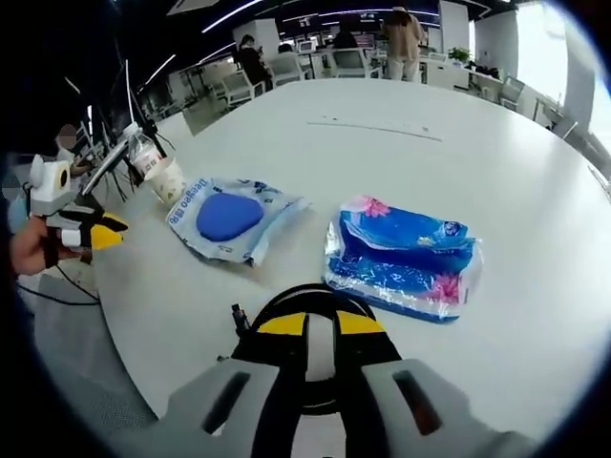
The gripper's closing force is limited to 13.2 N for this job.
Input: What's the camera depth reading for pixel [305, 253] (millimetres)? No need to be exact.
Output: Approximately 199 millimeters.
Input: What depth does the camera see the tissue pack at [401, 258] at (millimetres)? No need to be exact.
Output: It's 158 millimeters away.
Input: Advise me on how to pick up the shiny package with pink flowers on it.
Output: Grip it gently across its body, since the soft plastic wrapping can crumple or slip.
Input: Measure how far the blue packet at [229, 219] and pixel [354, 96] are from each other. Answer in millimetres. No need to be exact.
Output: It's about 534 millimeters.
Input: Tell which is farther away: pixel [292, 70] or the blue packet at [229, 219].
Output: It would be pixel [292, 70].
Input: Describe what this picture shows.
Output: A gripper with yellow-tipped fingers faces a white table holding plastic packages, a blue rounded object, a bottle and a cup, with people and chairs in an office behind.
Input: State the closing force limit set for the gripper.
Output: The closing force limit is 13.2 N.
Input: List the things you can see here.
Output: A white table, two plastic packages, a blue rounded object, a bottle, a paper cup, grippers, chairs and people.
